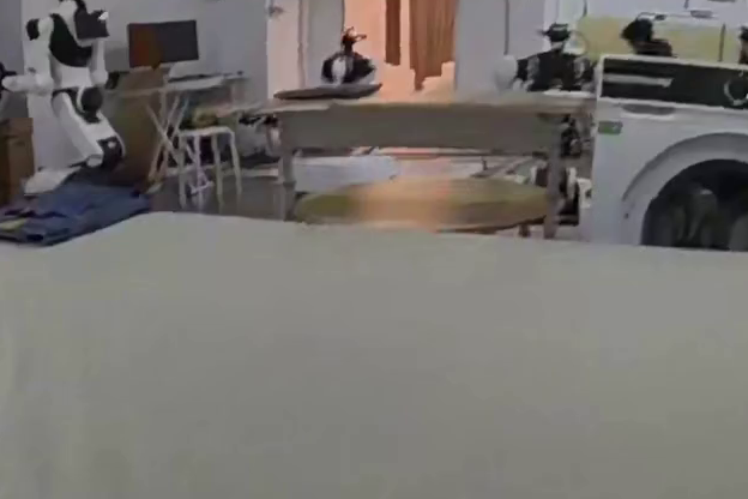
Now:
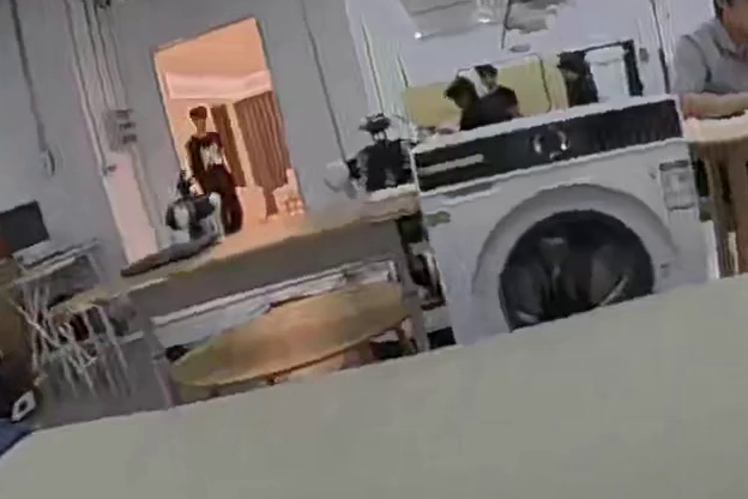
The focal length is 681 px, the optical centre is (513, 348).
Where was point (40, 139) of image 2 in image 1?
out of view
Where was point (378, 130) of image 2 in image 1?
[557, 39]
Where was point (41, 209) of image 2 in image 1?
[198, 30]
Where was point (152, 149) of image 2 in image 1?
[322, 3]
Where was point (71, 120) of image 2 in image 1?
out of view
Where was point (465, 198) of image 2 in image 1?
[640, 116]
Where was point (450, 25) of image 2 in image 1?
out of view
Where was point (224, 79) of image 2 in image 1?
out of view
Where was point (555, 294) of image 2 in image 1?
[696, 237]
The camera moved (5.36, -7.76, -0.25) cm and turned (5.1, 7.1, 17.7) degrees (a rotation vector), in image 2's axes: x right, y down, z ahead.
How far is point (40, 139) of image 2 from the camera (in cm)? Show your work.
Match in image 1: out of view, so can't triangulate
Depth by eye ≈ 500.3 cm
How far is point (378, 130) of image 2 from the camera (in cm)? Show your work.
Match in image 1: (557, 39)
Lens distortion: too large to triangulate
Depth by eye ≈ 276.0 cm
